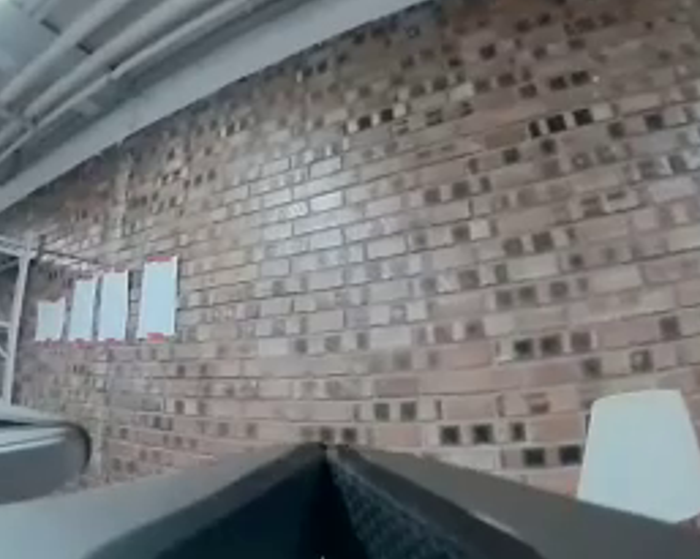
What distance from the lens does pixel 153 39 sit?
152.1cm

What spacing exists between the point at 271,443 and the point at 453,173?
0.879 metres

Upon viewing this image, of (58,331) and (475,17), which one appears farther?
(58,331)

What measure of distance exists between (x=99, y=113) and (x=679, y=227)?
8.529 feet

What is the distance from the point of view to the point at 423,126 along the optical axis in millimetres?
1091

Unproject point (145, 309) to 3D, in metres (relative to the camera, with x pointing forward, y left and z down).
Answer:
(1.433, 0.760, 0.124)

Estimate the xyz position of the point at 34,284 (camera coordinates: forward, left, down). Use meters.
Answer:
(1.925, 1.749, 0.071)

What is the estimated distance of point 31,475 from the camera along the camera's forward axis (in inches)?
5.13

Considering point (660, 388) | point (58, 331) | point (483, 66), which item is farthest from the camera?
point (58, 331)

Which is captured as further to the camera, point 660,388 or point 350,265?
point 350,265

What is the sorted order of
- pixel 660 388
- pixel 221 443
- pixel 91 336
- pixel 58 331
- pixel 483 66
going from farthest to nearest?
pixel 58 331 > pixel 91 336 > pixel 221 443 > pixel 483 66 > pixel 660 388

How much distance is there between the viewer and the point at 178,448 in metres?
1.242

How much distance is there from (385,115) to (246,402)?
93.7 cm

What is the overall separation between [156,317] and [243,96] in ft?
2.954

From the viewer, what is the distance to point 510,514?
0.071 metres

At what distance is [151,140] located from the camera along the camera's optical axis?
1.673 meters

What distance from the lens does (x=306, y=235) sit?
3.901ft

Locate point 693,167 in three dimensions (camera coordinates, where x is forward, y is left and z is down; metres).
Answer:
(0.767, -0.783, -0.230)

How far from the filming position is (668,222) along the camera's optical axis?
0.781m

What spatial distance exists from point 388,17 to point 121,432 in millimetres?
1774

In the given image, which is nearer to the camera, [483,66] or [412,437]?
[412,437]

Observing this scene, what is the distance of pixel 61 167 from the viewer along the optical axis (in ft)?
6.864

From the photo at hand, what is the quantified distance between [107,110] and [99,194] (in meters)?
0.577
